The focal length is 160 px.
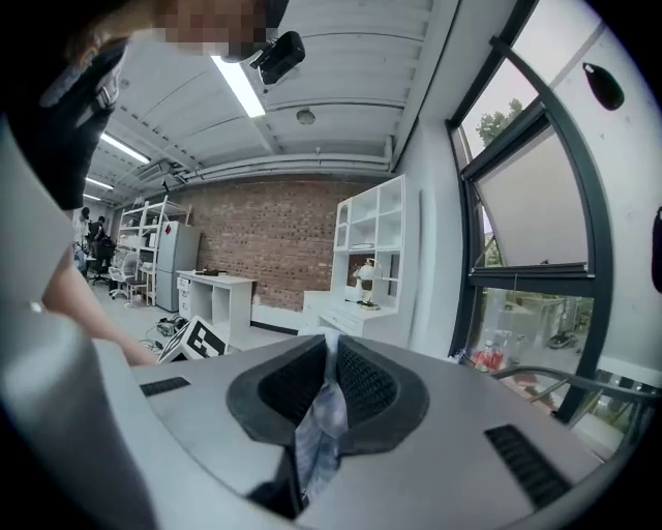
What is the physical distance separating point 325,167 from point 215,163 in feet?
8.153

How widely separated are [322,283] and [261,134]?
7.429ft

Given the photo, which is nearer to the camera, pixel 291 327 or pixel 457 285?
pixel 457 285

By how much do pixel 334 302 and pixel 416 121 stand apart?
83.40 inches

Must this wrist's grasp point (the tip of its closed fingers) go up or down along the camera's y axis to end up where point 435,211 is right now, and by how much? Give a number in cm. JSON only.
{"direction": "up", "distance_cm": 41.3}

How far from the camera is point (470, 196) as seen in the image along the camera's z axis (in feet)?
3.100

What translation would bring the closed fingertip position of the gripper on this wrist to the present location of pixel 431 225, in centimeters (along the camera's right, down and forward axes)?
(79.0, -31.8, 98.8)

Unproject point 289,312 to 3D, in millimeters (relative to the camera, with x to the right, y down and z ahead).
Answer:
(-634, 794, 2247)

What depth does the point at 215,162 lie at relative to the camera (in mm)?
2546

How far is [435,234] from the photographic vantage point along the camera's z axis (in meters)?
1.033

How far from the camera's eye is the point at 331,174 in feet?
7.751

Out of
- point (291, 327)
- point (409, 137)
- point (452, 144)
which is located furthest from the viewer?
point (291, 327)

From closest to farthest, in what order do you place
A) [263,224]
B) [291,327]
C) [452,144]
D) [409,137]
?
[452,144], [409,137], [291,327], [263,224]

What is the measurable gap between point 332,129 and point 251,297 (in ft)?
9.106

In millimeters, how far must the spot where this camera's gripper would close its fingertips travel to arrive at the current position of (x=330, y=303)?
1244

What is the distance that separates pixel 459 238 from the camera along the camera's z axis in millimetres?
1007

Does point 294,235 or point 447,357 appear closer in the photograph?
point 447,357

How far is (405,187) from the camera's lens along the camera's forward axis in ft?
3.912

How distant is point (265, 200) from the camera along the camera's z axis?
2.451 m

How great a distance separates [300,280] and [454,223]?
1.981 metres

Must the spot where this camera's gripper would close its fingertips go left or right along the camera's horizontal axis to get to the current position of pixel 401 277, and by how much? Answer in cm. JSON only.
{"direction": "right", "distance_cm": 54.7}

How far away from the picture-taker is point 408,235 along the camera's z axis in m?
1.185

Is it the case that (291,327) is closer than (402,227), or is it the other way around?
(402,227)

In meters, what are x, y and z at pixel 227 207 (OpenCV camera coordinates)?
(-1.938, -0.957, 2.536)

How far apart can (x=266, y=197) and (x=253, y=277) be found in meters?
1.361

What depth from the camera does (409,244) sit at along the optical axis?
1.193 metres

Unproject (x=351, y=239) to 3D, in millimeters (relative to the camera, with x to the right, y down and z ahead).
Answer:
(224, -223, 1774)
